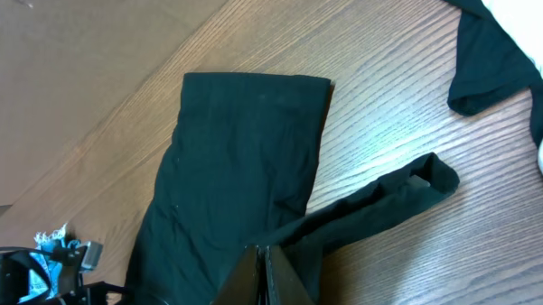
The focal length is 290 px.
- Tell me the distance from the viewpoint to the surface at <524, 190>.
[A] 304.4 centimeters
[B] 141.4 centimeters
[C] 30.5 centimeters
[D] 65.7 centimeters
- [C] 30.5 centimeters
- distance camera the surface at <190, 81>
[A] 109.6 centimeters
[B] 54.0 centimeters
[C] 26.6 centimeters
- [B] 54.0 centimeters
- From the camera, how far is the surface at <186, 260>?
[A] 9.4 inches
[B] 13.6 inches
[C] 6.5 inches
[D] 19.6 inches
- [D] 19.6 inches
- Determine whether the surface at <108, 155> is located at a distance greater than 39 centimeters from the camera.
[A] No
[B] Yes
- [B] Yes
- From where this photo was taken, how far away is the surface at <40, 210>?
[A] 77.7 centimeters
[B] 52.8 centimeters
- [A] 77.7 centimeters
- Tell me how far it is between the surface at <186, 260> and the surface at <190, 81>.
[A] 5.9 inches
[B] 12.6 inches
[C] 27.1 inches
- [B] 12.6 inches
